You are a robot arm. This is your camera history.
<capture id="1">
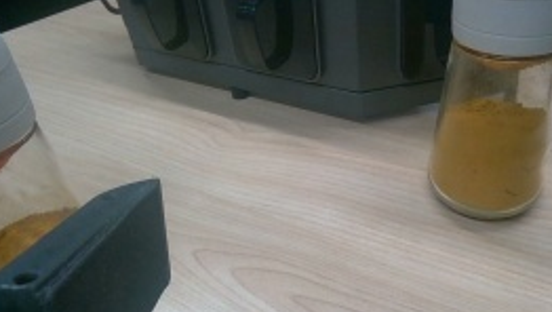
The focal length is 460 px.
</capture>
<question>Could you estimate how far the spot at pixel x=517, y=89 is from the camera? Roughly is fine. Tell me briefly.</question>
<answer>It's roughly 21 cm from the lens.</answer>
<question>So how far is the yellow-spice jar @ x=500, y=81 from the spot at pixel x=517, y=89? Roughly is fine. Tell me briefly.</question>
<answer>About 1 cm, straight-line.</answer>
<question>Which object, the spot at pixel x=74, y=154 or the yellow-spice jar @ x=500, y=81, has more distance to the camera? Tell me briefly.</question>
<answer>The spot at pixel x=74, y=154 lies farther out.</answer>
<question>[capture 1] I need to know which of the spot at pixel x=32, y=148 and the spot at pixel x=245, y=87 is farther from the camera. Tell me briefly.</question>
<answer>I'd go with the spot at pixel x=245, y=87.</answer>
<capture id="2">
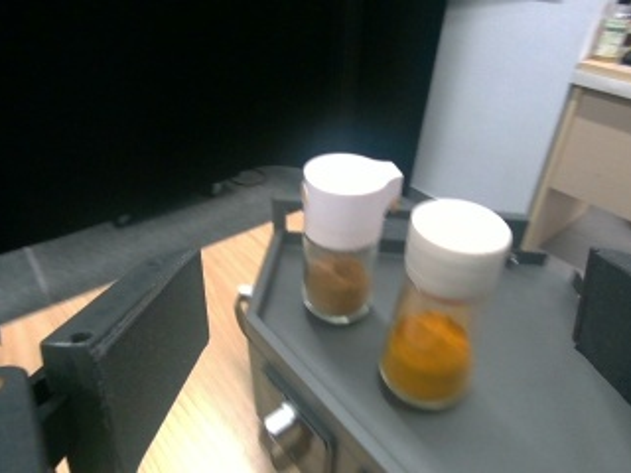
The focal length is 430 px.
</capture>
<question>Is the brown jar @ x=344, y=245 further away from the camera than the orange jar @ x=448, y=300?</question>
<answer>Yes.</answer>
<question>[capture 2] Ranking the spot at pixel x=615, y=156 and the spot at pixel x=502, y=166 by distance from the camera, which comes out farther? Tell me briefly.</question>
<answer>The spot at pixel x=502, y=166 is further away.</answer>
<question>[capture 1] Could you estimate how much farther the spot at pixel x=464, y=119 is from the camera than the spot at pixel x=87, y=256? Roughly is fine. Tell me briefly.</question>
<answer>I'd say 16 cm.</answer>
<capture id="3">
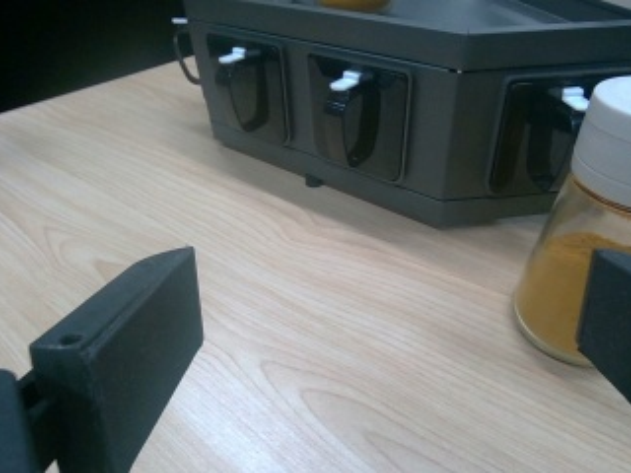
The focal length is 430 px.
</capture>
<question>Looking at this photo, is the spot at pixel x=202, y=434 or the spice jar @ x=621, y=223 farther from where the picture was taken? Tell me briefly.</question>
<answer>My answer is the spot at pixel x=202, y=434.</answer>
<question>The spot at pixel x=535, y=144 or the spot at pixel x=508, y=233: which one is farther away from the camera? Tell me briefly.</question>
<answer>The spot at pixel x=508, y=233 is more distant.</answer>
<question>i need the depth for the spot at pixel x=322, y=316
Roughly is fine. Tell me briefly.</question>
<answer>Estimated at 27 cm.</answer>
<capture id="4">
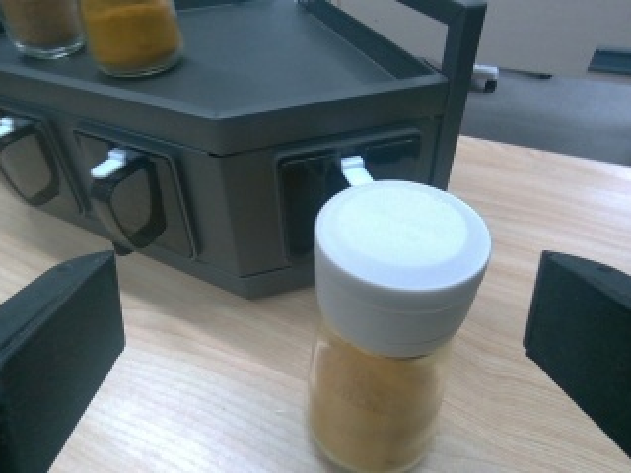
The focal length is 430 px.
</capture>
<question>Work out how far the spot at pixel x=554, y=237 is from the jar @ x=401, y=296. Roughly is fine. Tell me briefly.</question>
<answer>It comes to 29 cm.</answer>
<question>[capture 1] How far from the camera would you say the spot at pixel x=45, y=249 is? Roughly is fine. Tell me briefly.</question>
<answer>Close to 7 cm.</answer>
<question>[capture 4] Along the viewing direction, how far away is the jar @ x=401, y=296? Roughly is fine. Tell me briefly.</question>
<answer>It's roughly 13 cm from the lens.</answer>
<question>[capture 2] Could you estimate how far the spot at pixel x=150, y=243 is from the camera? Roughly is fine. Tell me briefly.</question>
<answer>Estimated at 170 cm.</answer>
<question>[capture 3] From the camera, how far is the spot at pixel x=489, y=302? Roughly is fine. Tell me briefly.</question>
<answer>The spot at pixel x=489, y=302 sits about 27 cm away.</answer>
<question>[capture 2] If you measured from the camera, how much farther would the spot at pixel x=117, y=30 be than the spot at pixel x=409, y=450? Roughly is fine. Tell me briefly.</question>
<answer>I'd say 107 cm.</answer>
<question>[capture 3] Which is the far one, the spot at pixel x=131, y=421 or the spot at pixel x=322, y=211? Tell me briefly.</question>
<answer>The spot at pixel x=322, y=211 lies farther out.</answer>
